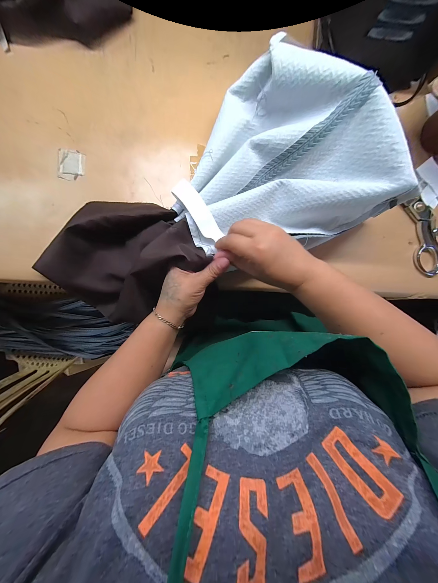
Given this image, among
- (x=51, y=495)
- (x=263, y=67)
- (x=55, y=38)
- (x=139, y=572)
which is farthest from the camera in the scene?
(x=55, y=38)

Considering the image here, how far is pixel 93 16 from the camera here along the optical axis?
0.29 metres

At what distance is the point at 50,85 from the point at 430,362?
26.31 inches

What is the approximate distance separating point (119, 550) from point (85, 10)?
625 millimetres

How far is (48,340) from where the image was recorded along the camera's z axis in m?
0.65

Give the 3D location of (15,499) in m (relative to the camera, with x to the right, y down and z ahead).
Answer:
(-0.162, 0.166, 0.150)

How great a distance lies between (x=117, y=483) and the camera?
0.14m

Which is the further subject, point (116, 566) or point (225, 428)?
point (225, 428)

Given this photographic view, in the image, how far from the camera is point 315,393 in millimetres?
172

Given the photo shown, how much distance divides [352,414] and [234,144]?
1.192 feet

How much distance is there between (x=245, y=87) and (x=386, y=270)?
1.246 ft

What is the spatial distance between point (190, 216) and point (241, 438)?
25.6 centimetres

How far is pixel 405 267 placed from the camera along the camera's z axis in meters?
0.33

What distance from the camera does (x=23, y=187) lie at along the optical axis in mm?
328

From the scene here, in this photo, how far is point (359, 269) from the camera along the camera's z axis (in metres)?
0.35

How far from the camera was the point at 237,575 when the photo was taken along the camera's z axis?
10.1cm

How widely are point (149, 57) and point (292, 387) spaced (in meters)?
0.55

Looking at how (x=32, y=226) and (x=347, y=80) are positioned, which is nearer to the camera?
(x=347, y=80)

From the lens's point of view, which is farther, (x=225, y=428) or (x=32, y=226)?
(x=32, y=226)

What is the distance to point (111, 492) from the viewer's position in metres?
0.13

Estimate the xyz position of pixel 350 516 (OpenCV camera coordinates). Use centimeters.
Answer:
(8.1, 13.9, 11.6)

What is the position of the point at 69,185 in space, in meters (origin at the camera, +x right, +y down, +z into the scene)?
(-0.260, -0.184, 0.327)

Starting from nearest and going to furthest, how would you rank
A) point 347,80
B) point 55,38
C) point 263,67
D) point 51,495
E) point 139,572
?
point 139,572 < point 51,495 < point 347,80 < point 263,67 < point 55,38
